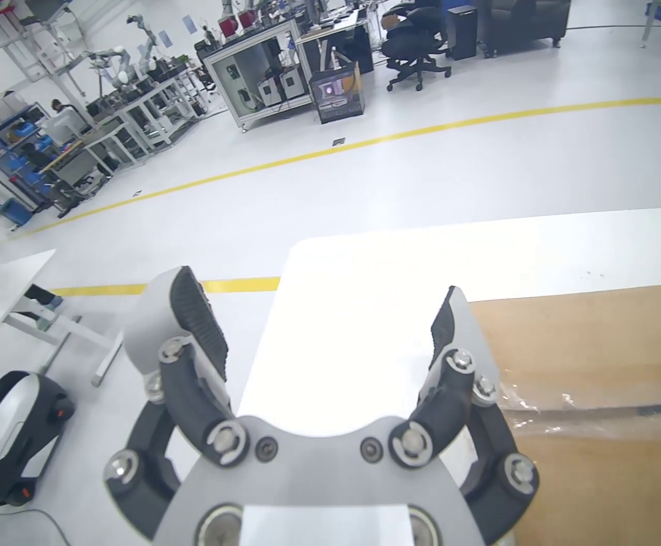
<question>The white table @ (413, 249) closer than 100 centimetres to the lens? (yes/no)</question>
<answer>Yes.</answer>
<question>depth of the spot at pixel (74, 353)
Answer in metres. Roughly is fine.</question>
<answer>1.61 metres, roughly.</answer>
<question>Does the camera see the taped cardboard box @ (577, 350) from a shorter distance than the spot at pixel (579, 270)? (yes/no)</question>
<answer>Yes.</answer>
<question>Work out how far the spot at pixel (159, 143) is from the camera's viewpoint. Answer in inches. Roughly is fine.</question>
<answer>Approximately 159 inches.</answer>
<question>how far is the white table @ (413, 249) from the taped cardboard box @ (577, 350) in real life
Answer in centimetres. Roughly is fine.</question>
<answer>I'd say 36 centimetres.</answer>
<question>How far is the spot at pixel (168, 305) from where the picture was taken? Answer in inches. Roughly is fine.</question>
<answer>Depth: 3 inches.</answer>
